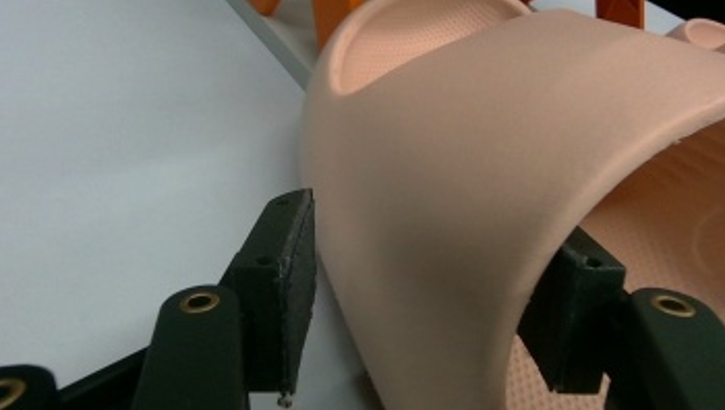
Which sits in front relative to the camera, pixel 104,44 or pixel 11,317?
pixel 11,317
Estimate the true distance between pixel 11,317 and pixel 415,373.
approximately 10.9 cm
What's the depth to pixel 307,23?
approximately 25.2 cm
